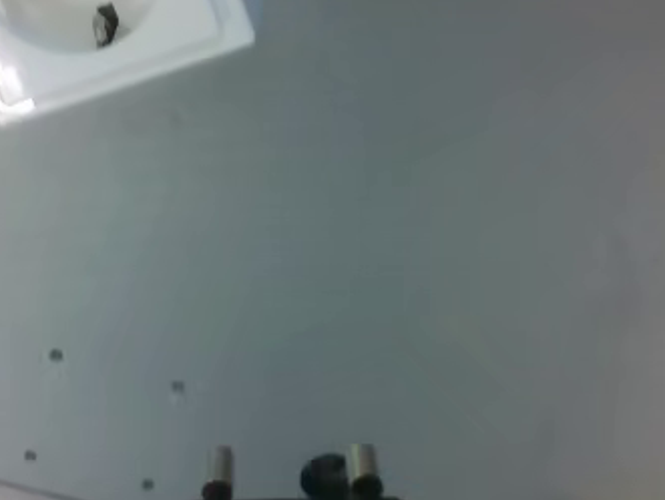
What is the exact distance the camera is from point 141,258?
33.0cm

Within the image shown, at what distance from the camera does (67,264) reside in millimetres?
330

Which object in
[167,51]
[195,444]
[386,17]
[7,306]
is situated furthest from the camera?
[195,444]

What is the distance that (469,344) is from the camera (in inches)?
13.68

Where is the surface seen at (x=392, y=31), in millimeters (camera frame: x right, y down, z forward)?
(15, -55, 307)

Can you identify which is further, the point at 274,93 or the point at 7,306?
the point at 7,306

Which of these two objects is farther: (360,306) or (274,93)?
(360,306)

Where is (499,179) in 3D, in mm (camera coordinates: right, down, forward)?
(44, -19, 326)

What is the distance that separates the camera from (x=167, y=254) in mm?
330

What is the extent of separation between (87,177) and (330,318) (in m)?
0.078

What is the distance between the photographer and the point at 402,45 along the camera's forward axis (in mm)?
308

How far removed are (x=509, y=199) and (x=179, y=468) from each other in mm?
126

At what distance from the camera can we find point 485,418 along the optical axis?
1.176ft

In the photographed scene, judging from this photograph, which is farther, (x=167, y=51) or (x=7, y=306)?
(x=7, y=306)

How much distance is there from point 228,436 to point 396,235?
81mm

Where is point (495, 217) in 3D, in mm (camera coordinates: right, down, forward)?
(44, -9, 331)

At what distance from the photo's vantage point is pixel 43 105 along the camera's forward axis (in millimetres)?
257

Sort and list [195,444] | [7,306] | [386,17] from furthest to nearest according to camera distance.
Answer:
[195,444]
[7,306]
[386,17]

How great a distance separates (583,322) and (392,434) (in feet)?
0.211

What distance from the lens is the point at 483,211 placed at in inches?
12.97

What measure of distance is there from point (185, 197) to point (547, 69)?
3.89 inches

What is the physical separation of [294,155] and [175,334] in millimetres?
63

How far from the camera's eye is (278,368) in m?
0.348
